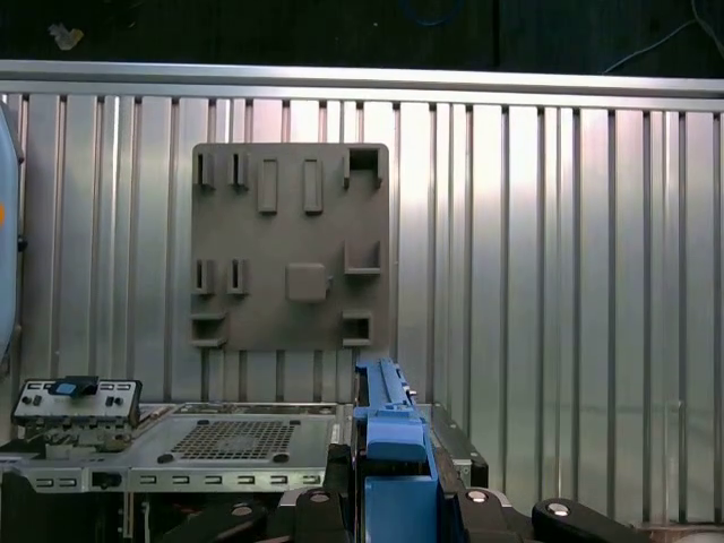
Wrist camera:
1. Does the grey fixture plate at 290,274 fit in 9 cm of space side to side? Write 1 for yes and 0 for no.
0
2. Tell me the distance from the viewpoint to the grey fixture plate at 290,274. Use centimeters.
33.2 cm.
